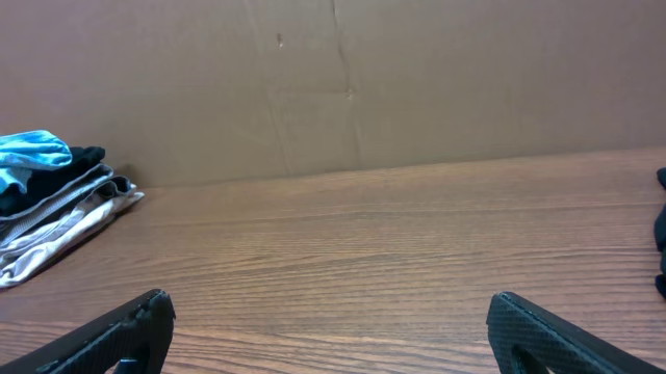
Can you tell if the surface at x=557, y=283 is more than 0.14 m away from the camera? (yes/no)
Yes.
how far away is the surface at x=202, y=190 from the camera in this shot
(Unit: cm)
69.9
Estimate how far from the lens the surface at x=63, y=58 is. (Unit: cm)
66.1
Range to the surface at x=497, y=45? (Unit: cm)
52.1
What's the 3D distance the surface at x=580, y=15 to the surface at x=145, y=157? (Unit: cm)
82.8
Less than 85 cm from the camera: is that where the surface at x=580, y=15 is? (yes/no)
Yes.
